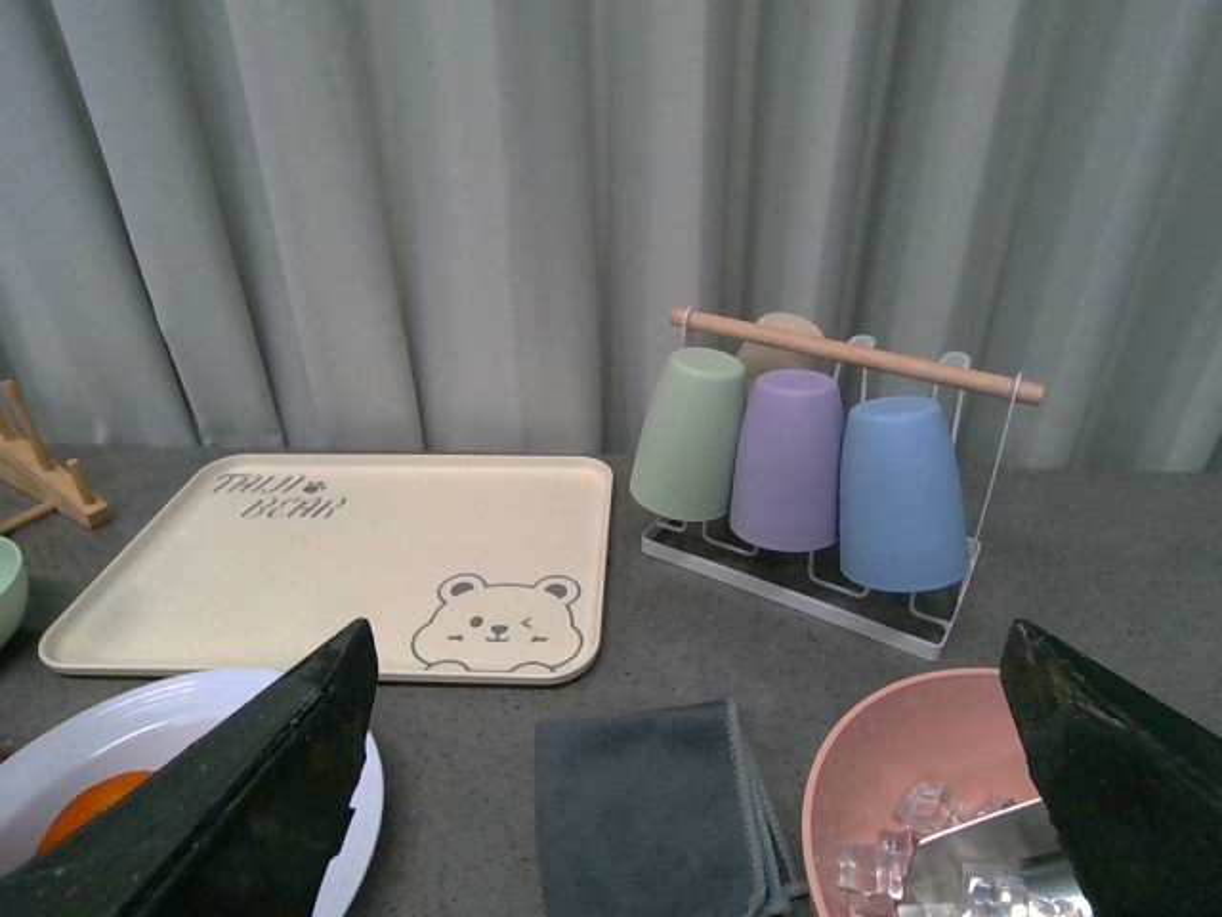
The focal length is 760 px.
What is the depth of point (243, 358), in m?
0.712
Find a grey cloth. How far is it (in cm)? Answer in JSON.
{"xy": [655, 820], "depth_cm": 39.0}
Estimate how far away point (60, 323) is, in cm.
69.4
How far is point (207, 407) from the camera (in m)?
0.735
